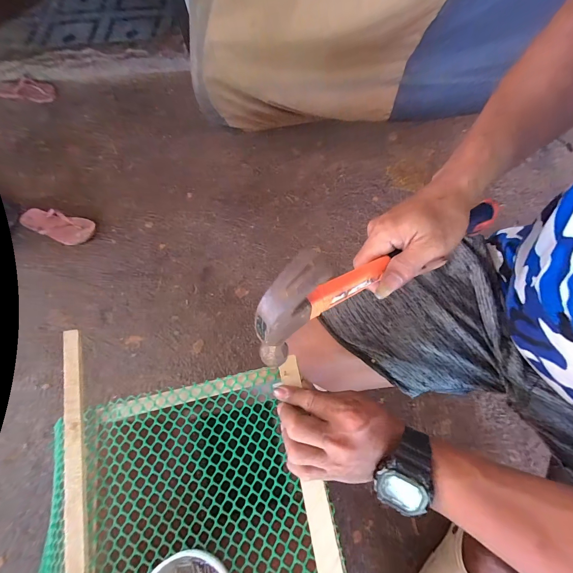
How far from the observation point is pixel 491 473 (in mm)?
261

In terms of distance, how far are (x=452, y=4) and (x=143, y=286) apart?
88.4 cm

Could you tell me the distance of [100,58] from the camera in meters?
1.160

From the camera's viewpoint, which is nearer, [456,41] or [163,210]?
[456,41]

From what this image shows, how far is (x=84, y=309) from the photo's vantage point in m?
0.790

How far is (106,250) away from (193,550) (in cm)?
80.7

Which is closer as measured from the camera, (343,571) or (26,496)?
(343,571)

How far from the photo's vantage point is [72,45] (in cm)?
119.6

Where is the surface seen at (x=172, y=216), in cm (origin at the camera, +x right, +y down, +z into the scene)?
(-34.6, -21.4, 90.4)

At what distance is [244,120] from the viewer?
0.814 m

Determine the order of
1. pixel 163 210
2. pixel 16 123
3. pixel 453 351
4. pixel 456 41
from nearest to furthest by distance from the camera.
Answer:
1. pixel 453 351
2. pixel 456 41
3. pixel 163 210
4. pixel 16 123

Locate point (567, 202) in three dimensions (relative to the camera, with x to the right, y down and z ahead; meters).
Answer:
(0.278, -0.084, 0.295)

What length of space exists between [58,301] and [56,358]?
0.154 metres

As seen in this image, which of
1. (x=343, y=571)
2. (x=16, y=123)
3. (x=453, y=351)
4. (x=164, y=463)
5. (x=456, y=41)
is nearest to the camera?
(x=343, y=571)

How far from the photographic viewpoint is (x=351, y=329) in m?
0.419

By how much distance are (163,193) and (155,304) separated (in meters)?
0.375

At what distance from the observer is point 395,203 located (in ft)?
2.950

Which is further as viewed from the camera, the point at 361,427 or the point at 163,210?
the point at 163,210

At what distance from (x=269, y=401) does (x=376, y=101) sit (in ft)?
2.414

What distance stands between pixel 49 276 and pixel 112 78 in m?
0.842

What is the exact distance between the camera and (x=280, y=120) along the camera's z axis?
84.9cm

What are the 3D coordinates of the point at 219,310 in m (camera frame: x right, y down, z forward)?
(-0.176, 0.062, 0.774)

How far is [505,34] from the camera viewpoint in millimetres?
583
